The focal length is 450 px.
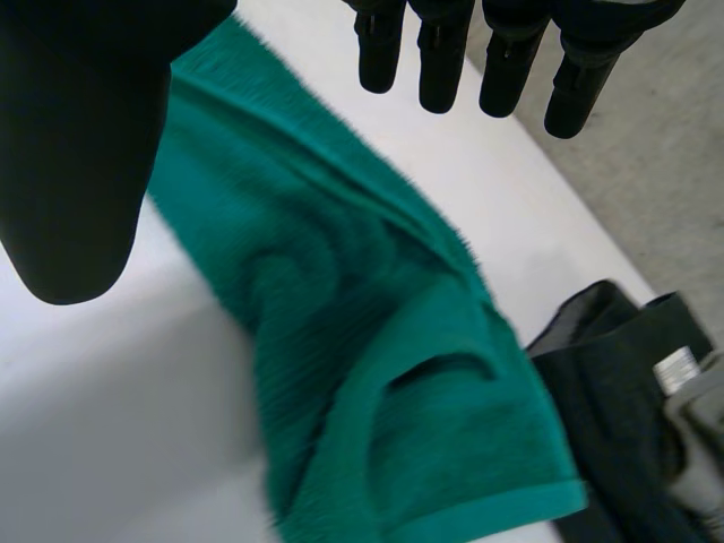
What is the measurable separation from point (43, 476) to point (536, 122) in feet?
2.178

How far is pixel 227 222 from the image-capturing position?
21.3 cm

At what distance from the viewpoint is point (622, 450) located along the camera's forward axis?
24.4 centimetres

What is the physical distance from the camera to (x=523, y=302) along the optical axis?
1.205ft

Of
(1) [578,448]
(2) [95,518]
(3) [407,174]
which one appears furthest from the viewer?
(3) [407,174]

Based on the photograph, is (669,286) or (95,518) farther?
(669,286)

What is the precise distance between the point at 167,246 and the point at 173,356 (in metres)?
0.053

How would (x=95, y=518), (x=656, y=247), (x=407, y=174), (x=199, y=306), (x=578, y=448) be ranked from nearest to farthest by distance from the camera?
1. (x=95, y=518)
2. (x=199, y=306)
3. (x=578, y=448)
4. (x=407, y=174)
5. (x=656, y=247)

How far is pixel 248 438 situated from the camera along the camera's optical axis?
184 millimetres

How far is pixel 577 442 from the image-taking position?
10.01 inches

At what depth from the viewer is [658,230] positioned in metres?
0.577

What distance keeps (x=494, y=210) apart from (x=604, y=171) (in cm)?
27.1

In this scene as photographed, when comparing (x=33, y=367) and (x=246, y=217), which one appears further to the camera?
(x=246, y=217)

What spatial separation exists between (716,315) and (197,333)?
2.121ft

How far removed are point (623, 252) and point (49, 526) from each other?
67.1cm

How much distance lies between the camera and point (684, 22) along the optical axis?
50.3 cm

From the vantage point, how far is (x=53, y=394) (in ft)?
0.505

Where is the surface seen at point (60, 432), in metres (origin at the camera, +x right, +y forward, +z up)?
(-0.101, 0.150, -0.056)

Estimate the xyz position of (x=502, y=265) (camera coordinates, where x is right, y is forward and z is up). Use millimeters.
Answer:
(124, 382, 2)

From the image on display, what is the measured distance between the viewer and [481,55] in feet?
2.138

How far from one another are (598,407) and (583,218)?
39.6 centimetres

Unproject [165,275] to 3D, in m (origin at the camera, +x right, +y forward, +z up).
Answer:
(-0.085, 0.197, -0.003)

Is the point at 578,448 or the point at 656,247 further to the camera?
the point at 656,247
